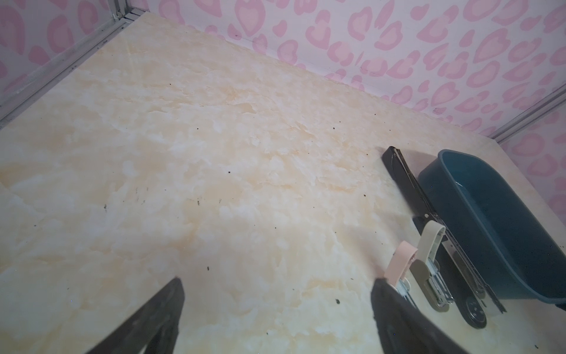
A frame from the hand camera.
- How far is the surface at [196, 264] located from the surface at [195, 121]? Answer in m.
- Approx. 0.21 meters
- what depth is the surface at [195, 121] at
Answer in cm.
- Approx. 32 centimeters
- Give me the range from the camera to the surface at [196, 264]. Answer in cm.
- Approx. 21 centimeters
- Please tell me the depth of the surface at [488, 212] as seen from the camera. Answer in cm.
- Approx. 41 centimeters
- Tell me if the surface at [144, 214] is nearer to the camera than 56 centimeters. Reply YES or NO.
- YES
